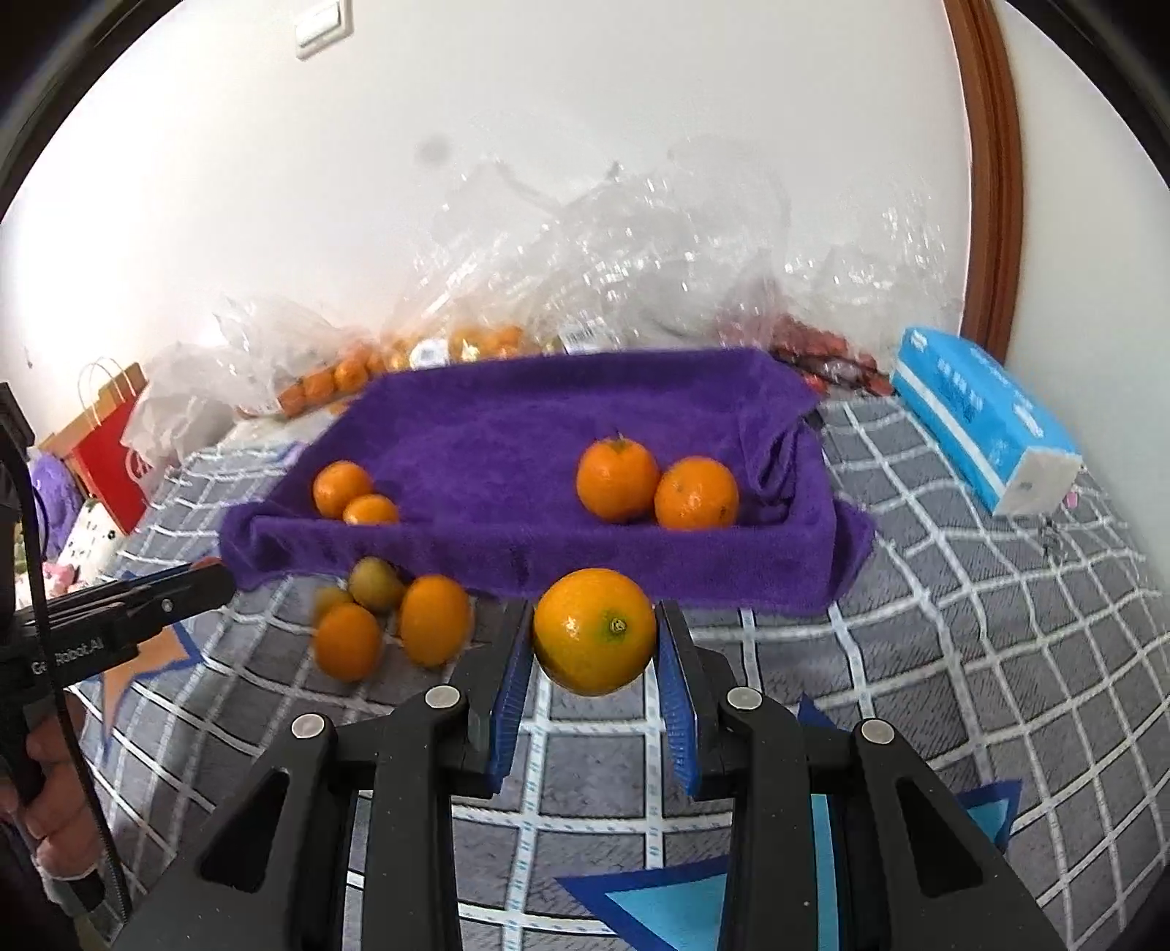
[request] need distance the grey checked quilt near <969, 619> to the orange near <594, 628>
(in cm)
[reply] 17.8 cm.
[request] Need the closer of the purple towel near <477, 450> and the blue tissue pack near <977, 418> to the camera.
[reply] The blue tissue pack.
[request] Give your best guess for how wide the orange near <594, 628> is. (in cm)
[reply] 3.0 cm.
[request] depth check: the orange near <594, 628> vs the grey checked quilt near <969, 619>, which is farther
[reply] The grey checked quilt.
